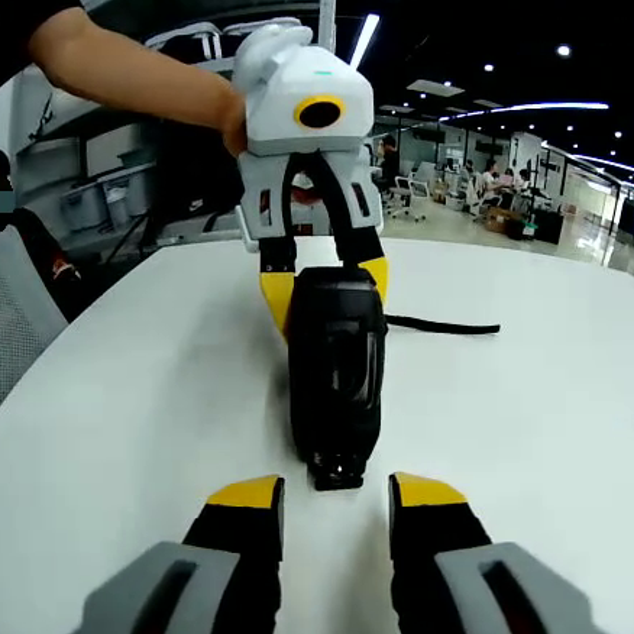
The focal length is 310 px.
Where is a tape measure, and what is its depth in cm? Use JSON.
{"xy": [336, 366], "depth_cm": 13.1}
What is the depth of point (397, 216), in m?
4.25
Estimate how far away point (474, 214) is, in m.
4.53
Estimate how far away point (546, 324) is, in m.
0.29
